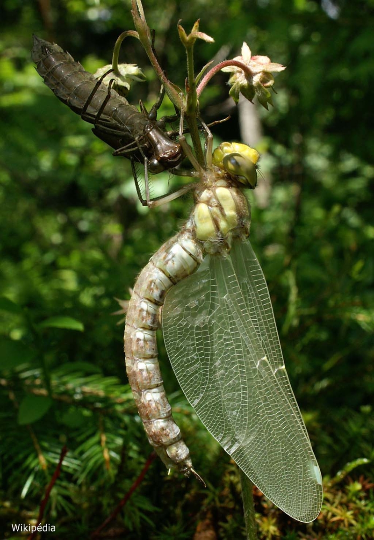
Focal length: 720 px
What is the depth value of the dark brown exuvia, in cm? A rough figure will do.
Answer: 13 centimetres
Work out how far the point at (189, 323) is from the camera's viewpoint. Answer in cm. A rough figure will do.
Answer: 14 centimetres
Range to the point at (298, 448), in cm? A rough figure will do.
Answer: 13 centimetres
camera to the point at (158, 158) distance pls
Answer in cm. A rough figure will do.
Answer: 13 centimetres
How far from the camera would you say the point at (255, 299) is, in cm? A rough figure will do.
Answer: 14 centimetres
Let me check the distance from the point at (255, 299) to the dark brown exuvia at (105, 110). Answer in cm. A rough figure will do.
Answer: 5 centimetres
